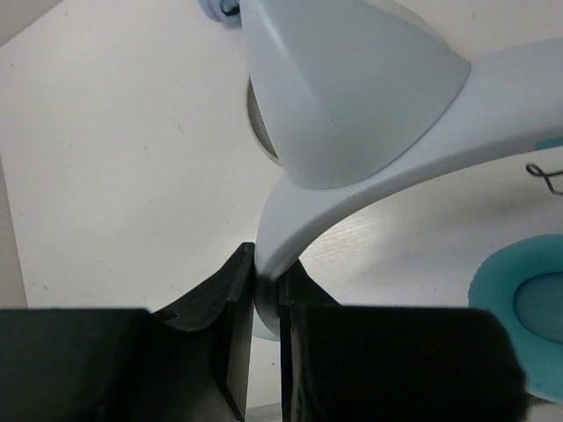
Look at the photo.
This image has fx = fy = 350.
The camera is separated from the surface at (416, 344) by 3 centimetres.
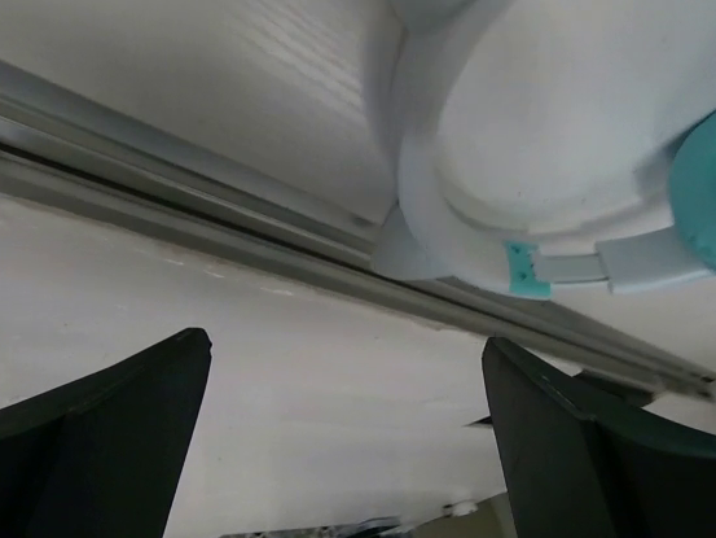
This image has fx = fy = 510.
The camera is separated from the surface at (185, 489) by 46 centimetres.
